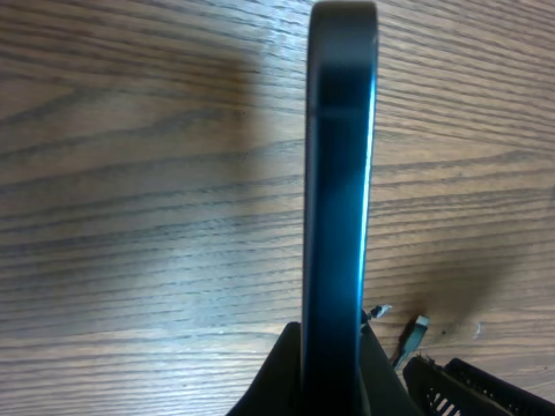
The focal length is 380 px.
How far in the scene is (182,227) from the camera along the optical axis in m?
0.18

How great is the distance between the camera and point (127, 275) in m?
0.19

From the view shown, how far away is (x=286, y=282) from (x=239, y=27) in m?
0.13

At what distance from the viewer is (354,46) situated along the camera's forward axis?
0.167ft

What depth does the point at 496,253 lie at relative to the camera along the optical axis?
242 millimetres

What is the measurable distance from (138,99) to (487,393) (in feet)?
0.84

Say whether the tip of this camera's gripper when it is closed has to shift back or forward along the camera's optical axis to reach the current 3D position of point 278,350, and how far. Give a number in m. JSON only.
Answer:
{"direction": "back", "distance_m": 0.018}

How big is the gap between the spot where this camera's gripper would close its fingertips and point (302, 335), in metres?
0.03

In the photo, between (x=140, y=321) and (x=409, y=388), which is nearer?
(x=140, y=321)

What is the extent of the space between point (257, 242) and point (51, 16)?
124 mm

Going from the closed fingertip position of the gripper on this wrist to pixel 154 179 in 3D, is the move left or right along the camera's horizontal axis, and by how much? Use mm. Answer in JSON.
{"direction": "left", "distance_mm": 62}

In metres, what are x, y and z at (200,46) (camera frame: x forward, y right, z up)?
(0.155, -0.031, 0.065)

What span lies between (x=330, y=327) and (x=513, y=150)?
0.21m

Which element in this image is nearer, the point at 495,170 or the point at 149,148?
the point at 149,148

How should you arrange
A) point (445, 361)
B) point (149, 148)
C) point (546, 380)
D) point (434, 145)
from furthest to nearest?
point (546, 380) → point (445, 361) → point (434, 145) → point (149, 148)

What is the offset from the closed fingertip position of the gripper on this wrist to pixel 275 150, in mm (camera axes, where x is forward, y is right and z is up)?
(84, -8, 61)

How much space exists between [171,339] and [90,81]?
0.13 m

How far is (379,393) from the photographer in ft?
0.20

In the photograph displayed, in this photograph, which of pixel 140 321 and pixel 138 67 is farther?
pixel 140 321

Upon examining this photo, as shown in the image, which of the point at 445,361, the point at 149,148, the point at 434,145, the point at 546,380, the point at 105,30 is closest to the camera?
the point at 105,30

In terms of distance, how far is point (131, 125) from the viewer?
161mm

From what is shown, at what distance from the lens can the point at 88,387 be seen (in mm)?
209

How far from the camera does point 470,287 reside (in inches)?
9.79

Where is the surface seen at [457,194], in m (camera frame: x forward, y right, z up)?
(0.214, 0.107, 0.008)

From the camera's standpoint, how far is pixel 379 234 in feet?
0.70

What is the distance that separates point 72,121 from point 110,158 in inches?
0.76

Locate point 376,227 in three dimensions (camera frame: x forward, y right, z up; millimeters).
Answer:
(210, 56, -11)
